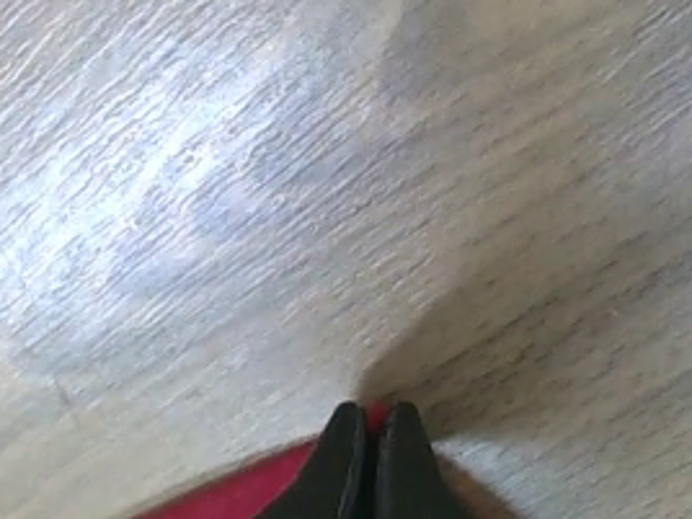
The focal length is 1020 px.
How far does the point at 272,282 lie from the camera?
0.147 meters

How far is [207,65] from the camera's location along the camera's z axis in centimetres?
13.8

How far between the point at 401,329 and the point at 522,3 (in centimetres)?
4.8

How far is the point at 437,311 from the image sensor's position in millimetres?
144

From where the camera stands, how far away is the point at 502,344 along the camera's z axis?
0.144 meters

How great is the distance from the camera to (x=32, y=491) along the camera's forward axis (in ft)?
0.556

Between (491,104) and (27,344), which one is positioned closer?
(491,104)

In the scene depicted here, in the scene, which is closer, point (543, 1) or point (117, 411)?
point (543, 1)

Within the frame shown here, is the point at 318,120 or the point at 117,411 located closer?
the point at 318,120

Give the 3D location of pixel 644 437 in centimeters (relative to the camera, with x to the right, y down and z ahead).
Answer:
(4.4, 2.6, 14.5)

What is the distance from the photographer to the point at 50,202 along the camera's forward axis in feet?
0.492

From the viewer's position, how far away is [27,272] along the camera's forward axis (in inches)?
6.09

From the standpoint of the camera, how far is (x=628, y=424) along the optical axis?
145mm

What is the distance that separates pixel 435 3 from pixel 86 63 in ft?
0.159

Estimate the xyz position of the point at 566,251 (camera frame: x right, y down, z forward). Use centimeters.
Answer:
(3.0, -0.1, 13.7)

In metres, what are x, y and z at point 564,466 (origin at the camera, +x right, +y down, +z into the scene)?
(0.033, 0.031, 0.149)

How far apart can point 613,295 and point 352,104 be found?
0.044 metres

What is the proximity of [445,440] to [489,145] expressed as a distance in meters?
0.046

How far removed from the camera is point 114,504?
0.167 meters
